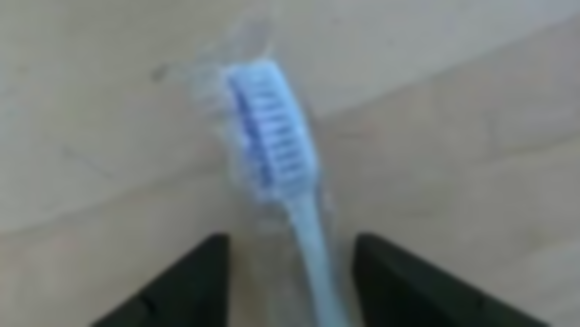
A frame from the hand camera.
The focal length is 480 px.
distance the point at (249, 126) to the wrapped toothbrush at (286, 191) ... 1.7 cm
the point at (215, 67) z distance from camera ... 11.3 cm
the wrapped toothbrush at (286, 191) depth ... 10.5 cm
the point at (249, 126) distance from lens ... 10.6 cm
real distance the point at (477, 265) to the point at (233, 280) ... 5.5 cm
